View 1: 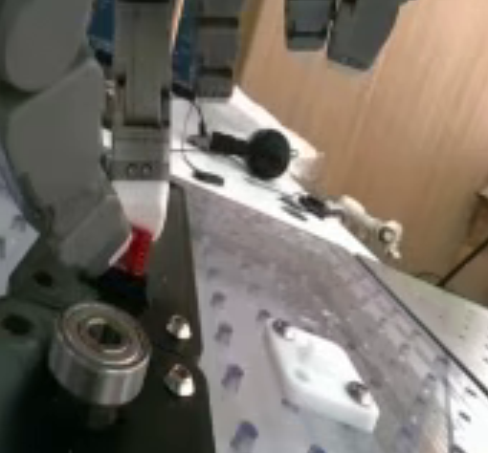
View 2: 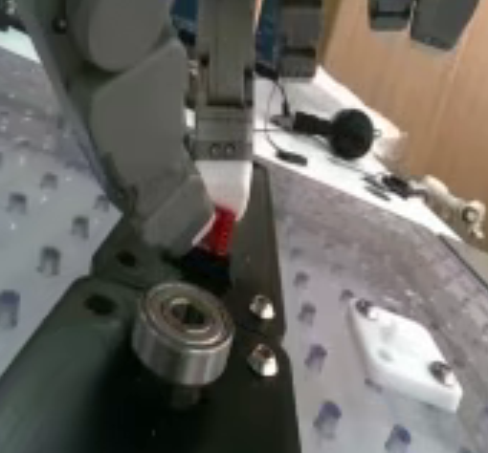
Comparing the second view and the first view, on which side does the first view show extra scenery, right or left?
right
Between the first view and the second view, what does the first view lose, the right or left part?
left
